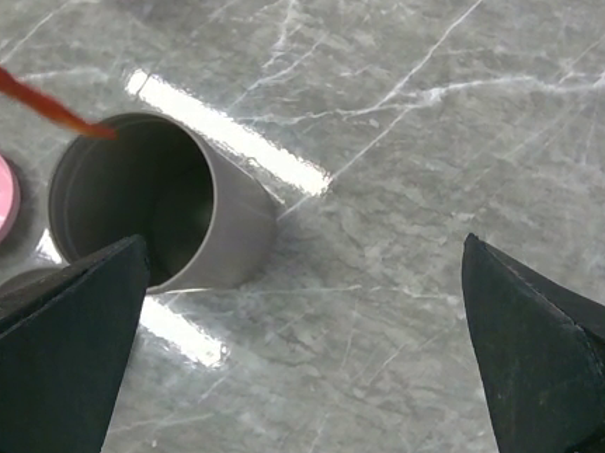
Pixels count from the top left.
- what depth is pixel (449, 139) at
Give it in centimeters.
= 44.4
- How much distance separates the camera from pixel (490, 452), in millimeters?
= 418
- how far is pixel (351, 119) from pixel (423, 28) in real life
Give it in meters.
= 0.100
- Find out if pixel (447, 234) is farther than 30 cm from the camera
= Yes.
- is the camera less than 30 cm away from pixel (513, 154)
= No.
